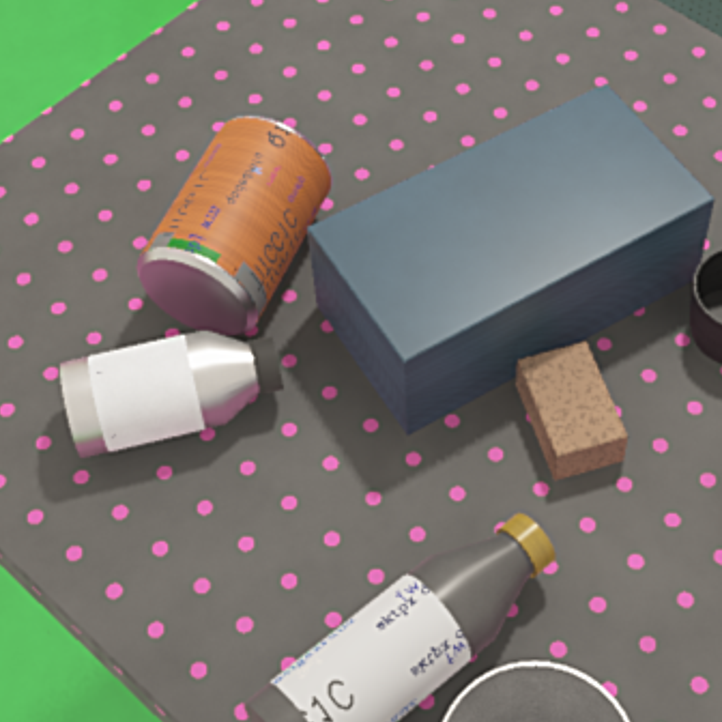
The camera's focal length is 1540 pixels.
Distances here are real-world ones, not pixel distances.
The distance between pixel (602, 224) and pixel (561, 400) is 4 inches.
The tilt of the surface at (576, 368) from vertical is 90 deg.
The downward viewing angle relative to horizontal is 57 deg.
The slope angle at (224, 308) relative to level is 90 deg.
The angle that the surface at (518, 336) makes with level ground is 90 deg.
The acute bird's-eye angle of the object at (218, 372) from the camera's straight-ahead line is 81 deg.
